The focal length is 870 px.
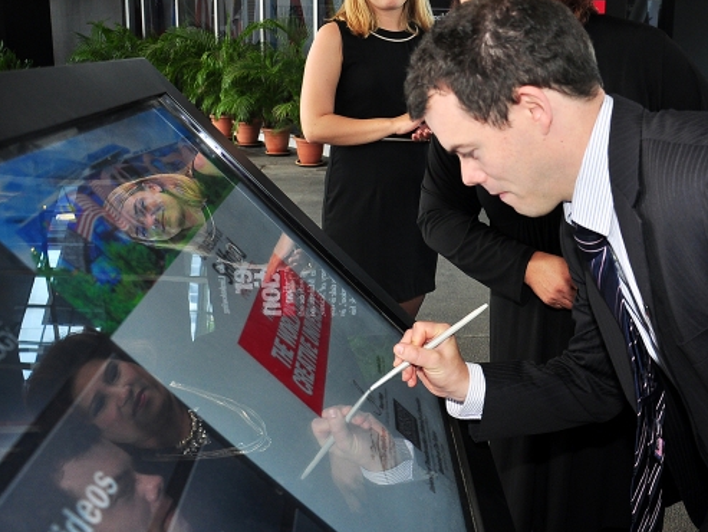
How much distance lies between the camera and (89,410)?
2.19ft

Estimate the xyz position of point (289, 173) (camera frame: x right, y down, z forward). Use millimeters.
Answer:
(-712, -1028, 9746)

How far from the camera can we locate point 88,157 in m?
0.96

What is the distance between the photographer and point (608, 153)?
116 cm

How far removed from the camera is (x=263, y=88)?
37.0 ft

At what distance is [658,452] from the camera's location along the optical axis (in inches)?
52.8

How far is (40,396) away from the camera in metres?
0.63

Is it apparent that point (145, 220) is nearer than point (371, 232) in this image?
Yes

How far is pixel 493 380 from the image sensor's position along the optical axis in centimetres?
146

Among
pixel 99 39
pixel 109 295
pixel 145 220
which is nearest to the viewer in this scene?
pixel 109 295

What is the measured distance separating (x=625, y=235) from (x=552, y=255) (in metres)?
0.75

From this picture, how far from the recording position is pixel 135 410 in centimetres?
71

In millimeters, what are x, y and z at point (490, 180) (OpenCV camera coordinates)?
(196, -123, 1242)

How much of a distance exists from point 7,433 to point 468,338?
158 inches

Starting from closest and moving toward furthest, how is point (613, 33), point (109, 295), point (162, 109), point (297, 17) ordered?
point (109, 295) < point (162, 109) < point (613, 33) < point (297, 17)

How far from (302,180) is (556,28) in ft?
26.6

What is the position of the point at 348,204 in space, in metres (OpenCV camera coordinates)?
(-0.02, -0.20, 2.84)

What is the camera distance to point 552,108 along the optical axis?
1.15 metres

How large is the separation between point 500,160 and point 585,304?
47cm

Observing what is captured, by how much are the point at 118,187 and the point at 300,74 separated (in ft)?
34.2

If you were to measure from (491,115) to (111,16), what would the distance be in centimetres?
1948

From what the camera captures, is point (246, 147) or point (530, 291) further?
point (246, 147)

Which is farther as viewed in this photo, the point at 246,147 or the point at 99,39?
the point at 99,39
